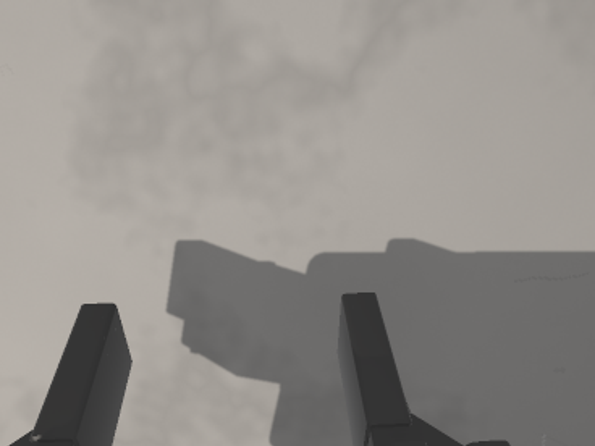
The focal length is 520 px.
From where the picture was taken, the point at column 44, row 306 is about 15.6 cm away.
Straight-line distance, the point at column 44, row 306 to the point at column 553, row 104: 15.9 cm.
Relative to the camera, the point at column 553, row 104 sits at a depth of 14.4 cm.
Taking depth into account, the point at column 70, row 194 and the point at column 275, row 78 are 6.9 cm apart.
